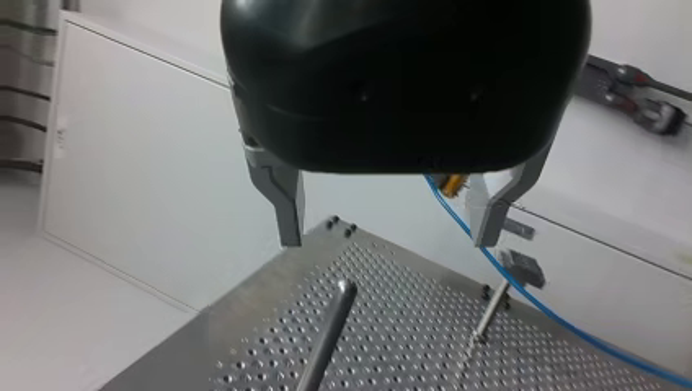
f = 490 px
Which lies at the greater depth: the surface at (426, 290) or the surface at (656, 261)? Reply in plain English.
In terms of distance to the camera, between the surface at (426, 290) and the surface at (656, 261) the larger belongs to the surface at (656, 261).
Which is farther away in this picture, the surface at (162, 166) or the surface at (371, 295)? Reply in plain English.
Ranking the surface at (162, 166) and the surface at (371, 295) by depth, the farther comes out as the surface at (162, 166).
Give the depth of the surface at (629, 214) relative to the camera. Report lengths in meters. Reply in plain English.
In camera coordinates, the surface at (629, 214) has a depth of 1.28m.
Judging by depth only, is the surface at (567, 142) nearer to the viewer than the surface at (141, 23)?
yes
